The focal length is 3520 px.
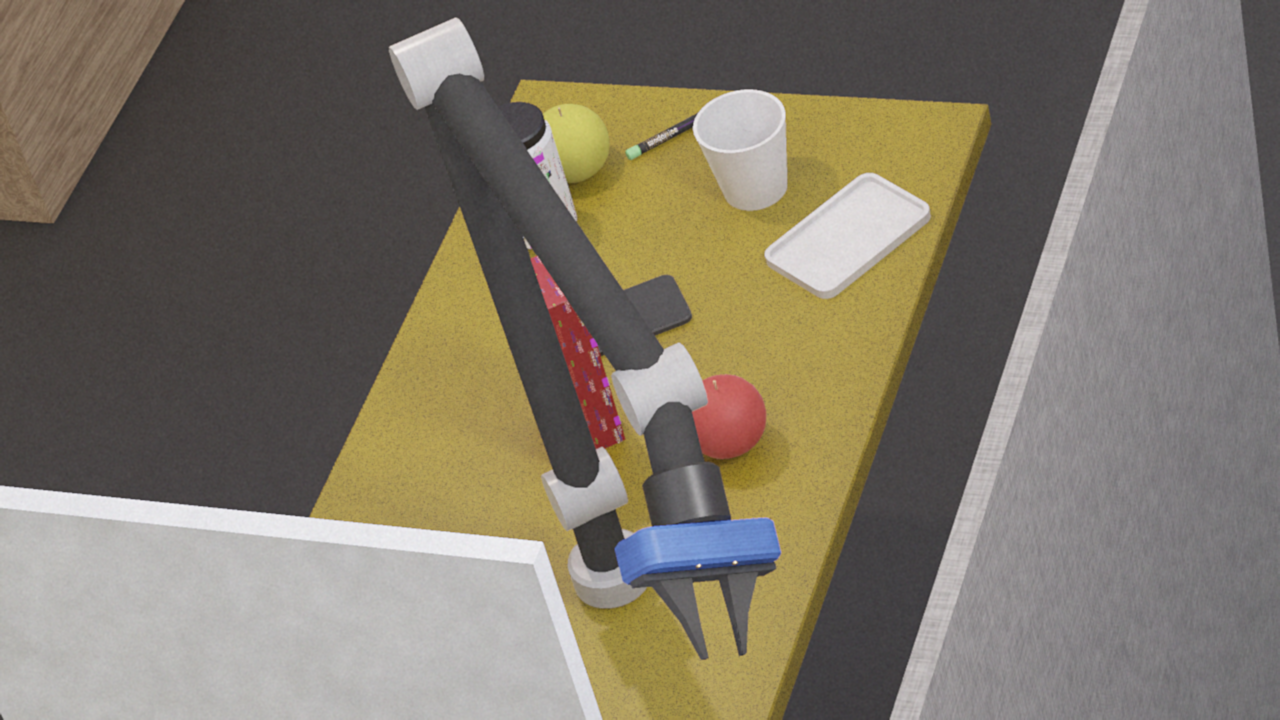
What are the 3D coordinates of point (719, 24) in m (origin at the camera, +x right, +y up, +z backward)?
(0.110, 0.464, -4.868)

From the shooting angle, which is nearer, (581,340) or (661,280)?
(581,340)

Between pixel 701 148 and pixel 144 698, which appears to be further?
pixel 701 148

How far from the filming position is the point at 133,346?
15.239ft

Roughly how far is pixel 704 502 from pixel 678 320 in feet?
2.16

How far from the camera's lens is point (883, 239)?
337.5 centimetres

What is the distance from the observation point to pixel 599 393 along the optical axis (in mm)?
3210

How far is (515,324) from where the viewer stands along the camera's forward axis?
291.8 cm

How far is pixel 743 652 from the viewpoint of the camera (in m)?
2.71

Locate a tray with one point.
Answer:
(847, 235)

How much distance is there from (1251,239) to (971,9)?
4.555ft

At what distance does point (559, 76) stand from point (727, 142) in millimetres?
1421

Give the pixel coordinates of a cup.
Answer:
(745,147)

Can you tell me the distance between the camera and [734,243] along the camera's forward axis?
3.42 meters

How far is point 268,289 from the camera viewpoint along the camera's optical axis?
183.85 inches

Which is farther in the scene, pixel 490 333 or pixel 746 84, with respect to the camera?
pixel 746 84

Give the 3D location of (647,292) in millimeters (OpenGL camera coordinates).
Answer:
(7, 65, -3383)

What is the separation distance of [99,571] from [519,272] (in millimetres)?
470

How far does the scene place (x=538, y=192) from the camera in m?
2.75
